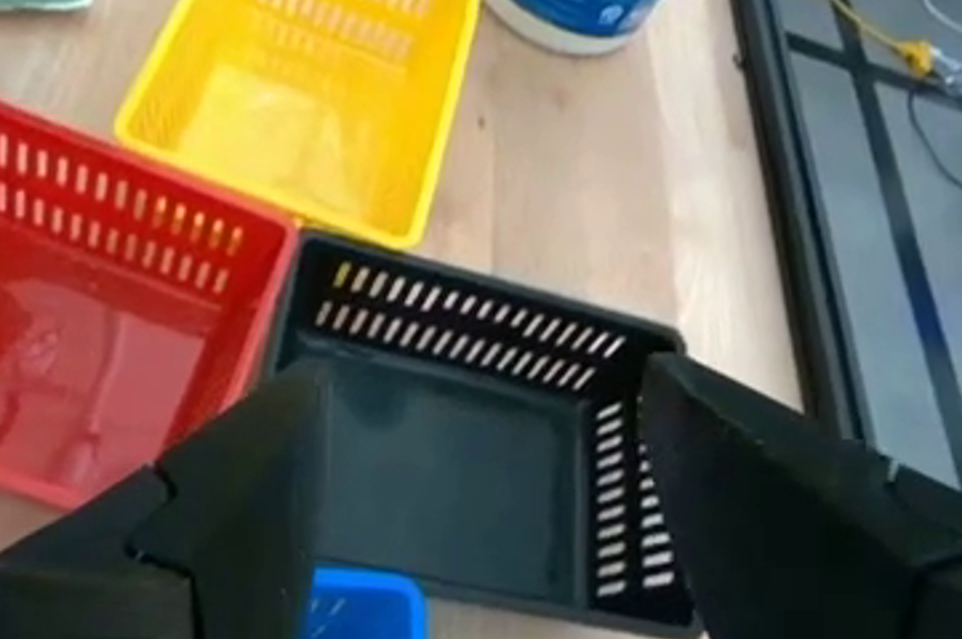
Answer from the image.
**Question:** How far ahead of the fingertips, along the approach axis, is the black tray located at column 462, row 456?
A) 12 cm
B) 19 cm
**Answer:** B)

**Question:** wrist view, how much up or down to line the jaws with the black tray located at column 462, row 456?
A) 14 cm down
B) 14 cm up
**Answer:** A)

